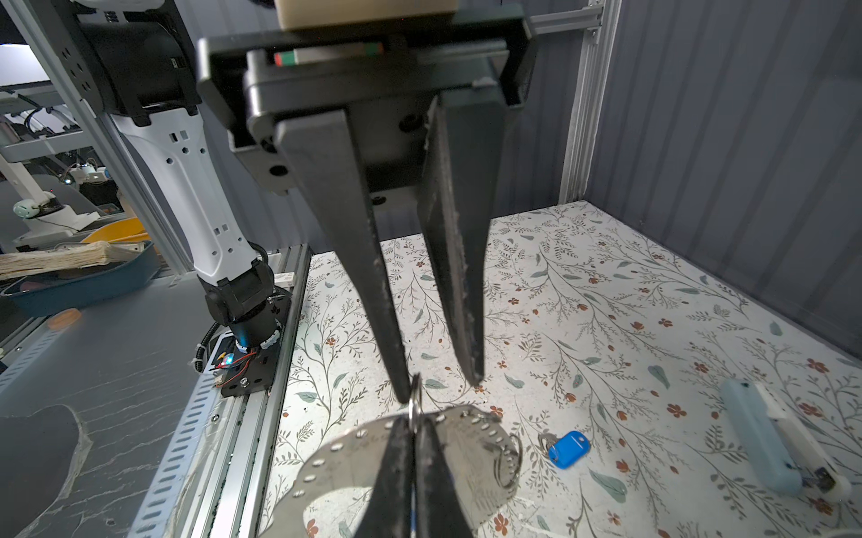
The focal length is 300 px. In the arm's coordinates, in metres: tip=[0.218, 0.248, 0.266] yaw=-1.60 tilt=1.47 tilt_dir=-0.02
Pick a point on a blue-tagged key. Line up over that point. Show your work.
Blue-tagged key: at (570, 449)
Spot straight below the gripper: (412, 434)
Offset right in the picture ≈ 0.149 m
Offset up in the picture ≈ 0.115 m, after correcting for the viewing angle (in raw pixels, the point is below the landing spot)
Picture right, in the arm's axes = (cos(yaw), sin(yaw)) = (cos(-1.60), sin(-1.60)) = (-0.029, -1.000)
Picture up, in the arm's axes = (-sin(yaw), cos(yaw)) = (1.000, -0.029)
Move = offset right * picture right + offset up * picture up = 0.149 * (-0.029, -1.000) + 0.115 * (1.000, -0.029) = (0.111, -0.152) m
Goal = tip + move = (0.218, 0.248) + (0.111, -0.152) = (0.329, 0.096) m
Distance to move = sqrt(0.111^2 + (-0.152)^2) = 0.188 m
Lined up before the move (within 0.02 m)? 0.188 >= 0.02, so no
